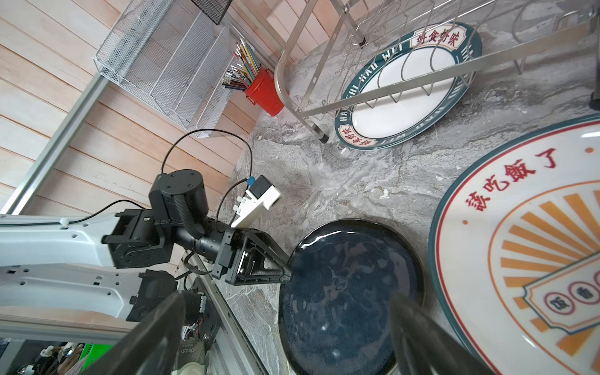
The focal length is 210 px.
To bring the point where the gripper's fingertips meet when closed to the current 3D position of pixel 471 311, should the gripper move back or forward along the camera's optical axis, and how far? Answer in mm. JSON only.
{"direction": "forward", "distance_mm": 66}

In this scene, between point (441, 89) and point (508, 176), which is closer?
point (508, 176)

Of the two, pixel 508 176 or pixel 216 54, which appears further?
pixel 216 54

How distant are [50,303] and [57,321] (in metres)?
0.39

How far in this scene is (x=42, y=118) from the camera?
0.54 meters

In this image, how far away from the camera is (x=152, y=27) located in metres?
0.58

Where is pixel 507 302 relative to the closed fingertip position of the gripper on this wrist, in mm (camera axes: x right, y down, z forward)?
(164, 31, 59)

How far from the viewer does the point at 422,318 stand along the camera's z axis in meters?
0.07

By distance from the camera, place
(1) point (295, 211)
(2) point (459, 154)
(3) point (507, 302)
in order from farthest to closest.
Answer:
1. (1) point (295, 211)
2. (2) point (459, 154)
3. (3) point (507, 302)

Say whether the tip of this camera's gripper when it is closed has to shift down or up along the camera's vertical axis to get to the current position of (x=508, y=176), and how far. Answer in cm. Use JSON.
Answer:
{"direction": "up", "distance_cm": 5.6}

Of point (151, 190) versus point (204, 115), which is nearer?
point (151, 190)

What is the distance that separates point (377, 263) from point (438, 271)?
0.179ft

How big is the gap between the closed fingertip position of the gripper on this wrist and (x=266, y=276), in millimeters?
205

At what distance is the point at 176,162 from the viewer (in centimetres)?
71.5

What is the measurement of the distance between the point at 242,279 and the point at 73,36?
758 mm

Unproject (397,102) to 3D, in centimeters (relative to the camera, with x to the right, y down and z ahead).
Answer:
(17.0, -11.6, 31.7)

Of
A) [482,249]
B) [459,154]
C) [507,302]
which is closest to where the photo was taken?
[507,302]

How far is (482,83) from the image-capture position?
23.9 centimetres

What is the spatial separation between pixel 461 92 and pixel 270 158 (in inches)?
16.50

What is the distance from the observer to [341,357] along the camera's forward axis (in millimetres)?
216

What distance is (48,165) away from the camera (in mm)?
530

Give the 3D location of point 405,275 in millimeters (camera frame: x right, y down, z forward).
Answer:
(114, 81, 198)

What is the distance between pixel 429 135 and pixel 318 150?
19.9 cm

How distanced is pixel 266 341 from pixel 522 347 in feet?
0.92

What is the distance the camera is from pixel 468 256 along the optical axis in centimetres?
17.7

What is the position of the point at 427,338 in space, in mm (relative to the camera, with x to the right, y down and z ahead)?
(47, 47, 68)

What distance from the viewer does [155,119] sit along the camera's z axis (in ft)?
2.21
